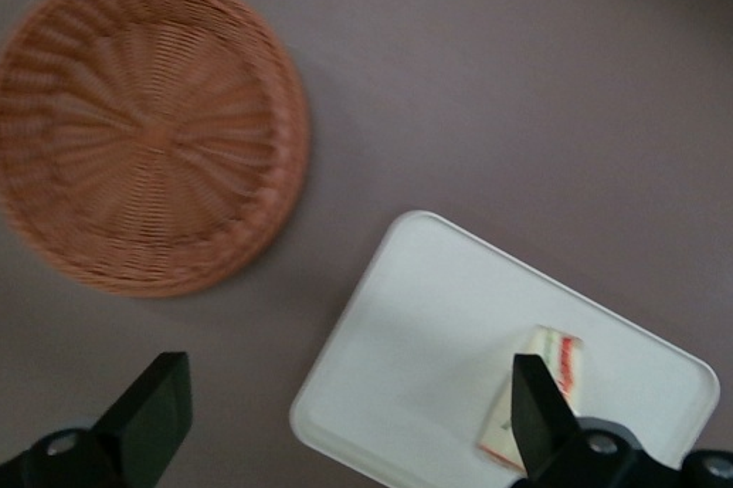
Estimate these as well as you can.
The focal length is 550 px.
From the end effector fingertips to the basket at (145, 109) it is 44.8 cm.
